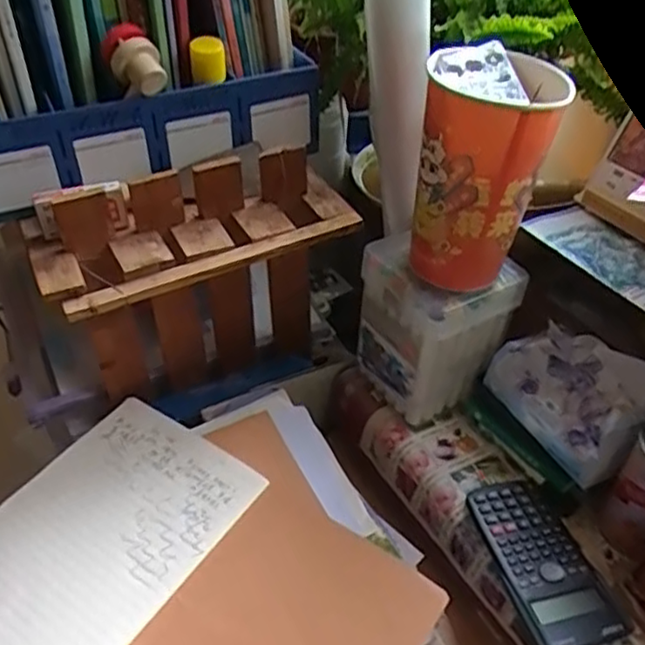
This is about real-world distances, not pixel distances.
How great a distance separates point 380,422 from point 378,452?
32mm

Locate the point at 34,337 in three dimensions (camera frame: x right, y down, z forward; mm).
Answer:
(-310, 16, 721)

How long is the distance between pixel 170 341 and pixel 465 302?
300 mm

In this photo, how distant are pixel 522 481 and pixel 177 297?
37.6 centimetres

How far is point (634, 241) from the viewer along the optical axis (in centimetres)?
61.7

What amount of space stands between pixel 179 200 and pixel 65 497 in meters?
0.281

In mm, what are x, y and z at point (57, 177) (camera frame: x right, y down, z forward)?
(-228, -125, 579)

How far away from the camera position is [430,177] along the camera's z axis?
54.4cm

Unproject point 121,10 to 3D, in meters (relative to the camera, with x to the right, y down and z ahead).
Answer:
(-0.176, -0.274, 0.588)

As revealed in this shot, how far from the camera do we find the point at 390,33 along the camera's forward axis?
0.581 meters

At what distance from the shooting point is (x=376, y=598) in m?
0.527

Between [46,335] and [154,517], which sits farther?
[46,335]

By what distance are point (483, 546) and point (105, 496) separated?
337 mm

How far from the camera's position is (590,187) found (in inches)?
26.10

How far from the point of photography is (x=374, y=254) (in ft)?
2.130

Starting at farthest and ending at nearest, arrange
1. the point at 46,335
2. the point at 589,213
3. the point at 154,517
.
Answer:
the point at 46,335 > the point at 589,213 > the point at 154,517

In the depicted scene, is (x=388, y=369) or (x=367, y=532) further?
(x=388, y=369)

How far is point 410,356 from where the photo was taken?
2.085ft

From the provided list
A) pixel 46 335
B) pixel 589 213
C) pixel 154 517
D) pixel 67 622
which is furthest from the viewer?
pixel 46 335

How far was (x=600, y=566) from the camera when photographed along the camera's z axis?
57.7cm

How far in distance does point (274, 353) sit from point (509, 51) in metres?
0.376

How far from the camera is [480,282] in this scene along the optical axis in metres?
0.599

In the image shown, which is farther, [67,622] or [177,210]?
[177,210]
